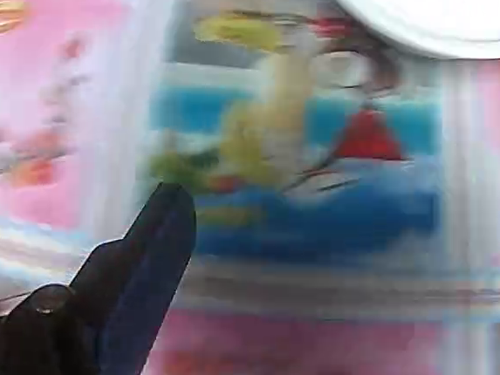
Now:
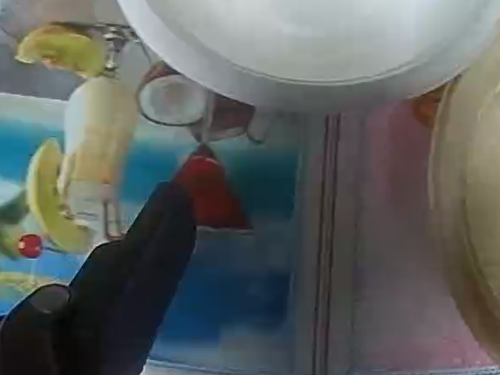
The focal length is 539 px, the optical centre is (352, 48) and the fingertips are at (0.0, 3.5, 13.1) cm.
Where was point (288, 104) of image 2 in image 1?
[429, 69]
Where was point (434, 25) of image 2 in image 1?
out of view
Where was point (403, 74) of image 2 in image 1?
out of view
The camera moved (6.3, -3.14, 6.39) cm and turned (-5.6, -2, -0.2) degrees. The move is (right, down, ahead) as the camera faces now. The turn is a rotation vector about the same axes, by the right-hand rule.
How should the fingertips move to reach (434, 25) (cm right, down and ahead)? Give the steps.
Match in image 1: out of view, so can't triangulate
Depth by eye: about 16.9 cm
Right of the camera = (x - centre x) * depth / focal length = (434 - 352) * 16.9 / 539 = 2.6 cm
Down from the camera = (y - centre y) * depth / focal length = (25 - 48) * 16.9 / 539 = -0.7 cm
From the fingertips = (right, down, depth) - fingertips = (2.6, -0.7, 16.9) - (0.0, 3.5, 13.1) = (2.6, -4.2, 3.8) cm
If I closed now, would that point be between the fingertips? no
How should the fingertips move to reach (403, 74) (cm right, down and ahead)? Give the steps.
Match in image 1: out of view, so can't triangulate
Depth by eye: about 14.0 cm
Right of the camera = (x - centre x) * depth / focal length = (403 - 352) * 14.0 / 539 = 1.3 cm
Down from the camera = (y - centre y) * depth / focal length = (74 - 48) * 14.0 / 539 = 0.7 cm
From the fingertips = (right, down, depth) - fingertips = (1.3, 0.7, 14.0) - (0.0, 3.5, 13.1) = (1.3, -2.8, 0.9) cm
If I closed now, would that point be between the fingertips? no
